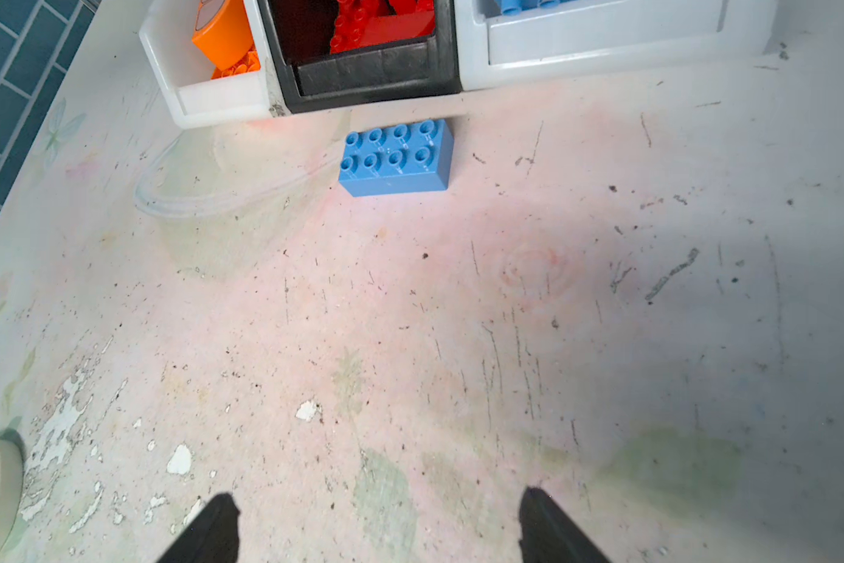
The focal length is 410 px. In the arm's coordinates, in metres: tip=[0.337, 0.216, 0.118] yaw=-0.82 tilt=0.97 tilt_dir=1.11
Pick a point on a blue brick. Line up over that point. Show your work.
Blue brick: at (393, 158)
Where the gripper would land: (480, 490)
Offset right in the image ~ -0.026 m
Offset up in the image ~ 0.160 m
Image right, in the arm's axes = (cos(yaw), sin(yaw)) = (cos(-0.82), sin(-0.82)) = (0.682, -0.731)
Image up, in the arm's axes = (-sin(yaw), cos(yaw)) = (0.731, 0.682)
Move = offset right * image right + offset up * image up = -0.026 * (0.682, -0.731) + 0.160 * (0.731, 0.682) = (0.099, 0.128) m
Goal = tip + move = (0.337, 0.216) + (0.099, 0.128) = (0.436, 0.344) m
Distance to move = sqrt(0.099**2 + 0.128**2) = 0.162 m
Lined up to begin with (within 0.02 m)? 0.162 >= 0.02, so no
